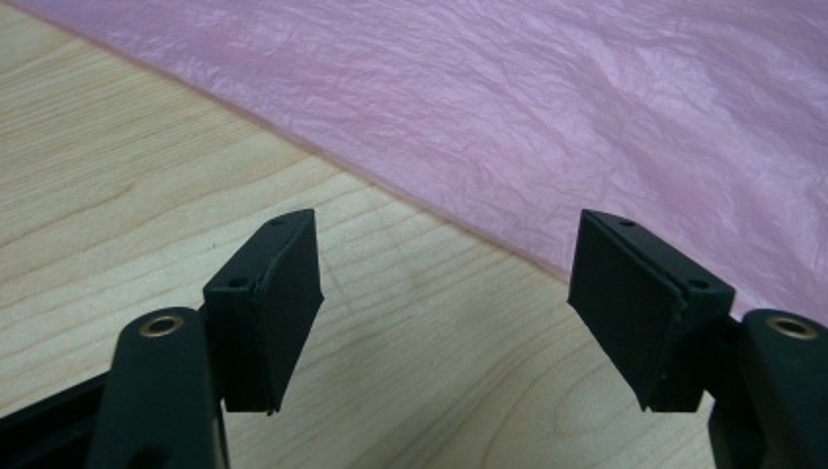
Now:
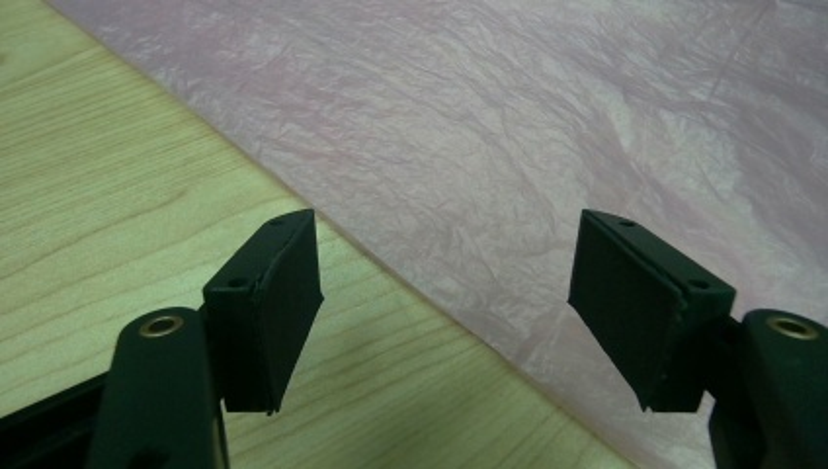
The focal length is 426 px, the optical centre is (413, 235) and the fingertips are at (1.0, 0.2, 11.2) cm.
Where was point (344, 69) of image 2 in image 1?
[351, 46]
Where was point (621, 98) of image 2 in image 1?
[602, 42]
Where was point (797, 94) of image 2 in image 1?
[747, 21]
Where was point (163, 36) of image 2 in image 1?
[172, 35]
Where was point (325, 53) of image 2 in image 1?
[329, 35]
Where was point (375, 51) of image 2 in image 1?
[376, 27]
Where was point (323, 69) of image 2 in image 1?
[331, 48]
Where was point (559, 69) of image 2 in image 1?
[542, 25]
